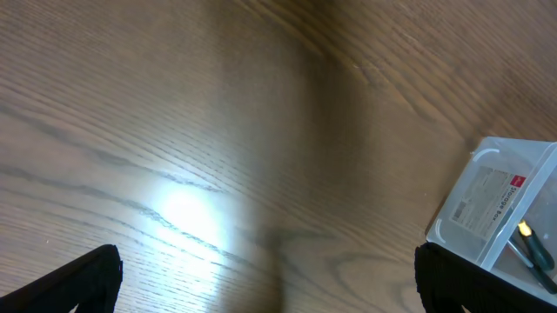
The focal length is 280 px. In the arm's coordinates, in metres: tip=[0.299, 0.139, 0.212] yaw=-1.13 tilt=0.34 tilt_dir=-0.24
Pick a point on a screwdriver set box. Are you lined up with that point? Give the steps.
Screwdriver set box: pixel (501, 199)
Where the gripper would land: (235, 148)
Error right in the picture ≈ 0.282 m
Error up in the picture ≈ -0.051 m
Picture right, in the arm's axes = (cos(yaw), sin(yaw)) = (cos(-1.13), sin(-1.13)) = (0.427, -0.904)
Picture up, in the arm's axes = (-sin(yaw), cos(yaw)) = (0.904, 0.427)
Move = error right × picture right + error up × picture up = 0.282 × (0.427, -0.904) + (-0.051) × (0.904, 0.427) = (0.074, -0.277) m
Target = tip + move = (0.299, 0.139) + (0.074, -0.277) = (0.373, -0.138) m
Length of the move = √(0.074² + (-0.277)²) = 0.287 m
Lined up (within 0.02 m)? 0.287 ≥ 0.02, so no
